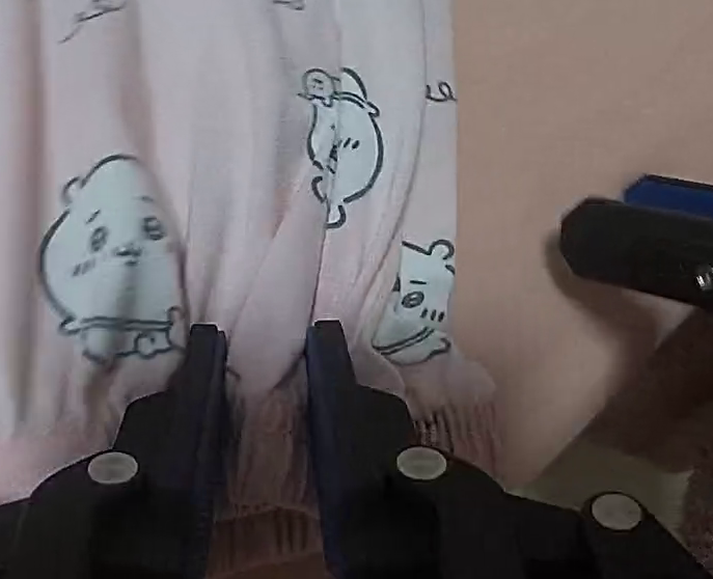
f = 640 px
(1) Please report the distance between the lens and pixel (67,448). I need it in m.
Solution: Around 0.105 meters.
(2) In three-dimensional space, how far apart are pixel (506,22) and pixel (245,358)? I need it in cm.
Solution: Around 13.7 centimeters.
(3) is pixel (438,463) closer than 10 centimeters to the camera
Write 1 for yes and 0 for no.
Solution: 1
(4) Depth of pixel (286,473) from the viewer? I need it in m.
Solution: Around 0.120 meters.
